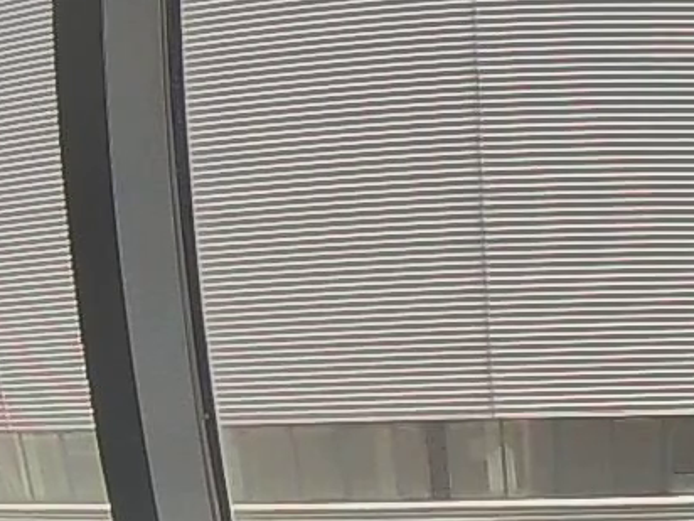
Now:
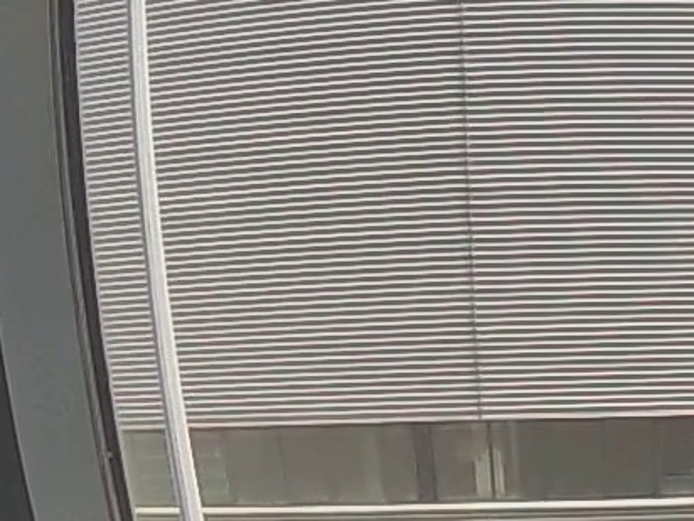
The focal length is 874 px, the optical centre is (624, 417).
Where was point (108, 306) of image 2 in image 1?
[208, 284]
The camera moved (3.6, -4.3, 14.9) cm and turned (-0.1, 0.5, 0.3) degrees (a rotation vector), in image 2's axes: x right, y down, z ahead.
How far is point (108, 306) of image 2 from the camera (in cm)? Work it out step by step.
In image 1: (208, 284)
Lens distortion: too large to triangulate
Estimated depth ~ 87.1 cm
